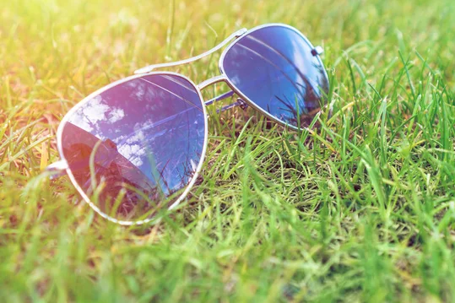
The sunglasses seen at column 170, row 120 — depth? Answer: 282 millimeters.
Any idea how far the sunglasses seen at column 170, row 120 is from the nose bridge seen at column 212, row 81? Answer: 30 millimeters.
Between the purple tinted lens seen at column 137, row 145 and the metal frame seen at column 215, row 79, how far is it? Answer: 51 millimeters.
Please compute the straight-line distance between the silver frame rim seen at column 95, row 94 and the point at column 117, row 89. Answer: 10 millimeters.
